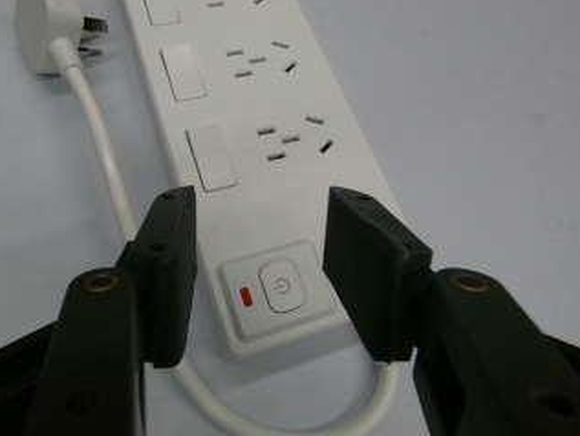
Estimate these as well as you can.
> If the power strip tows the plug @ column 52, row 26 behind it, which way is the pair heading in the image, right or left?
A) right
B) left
A)
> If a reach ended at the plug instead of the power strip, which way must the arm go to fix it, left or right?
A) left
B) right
B)
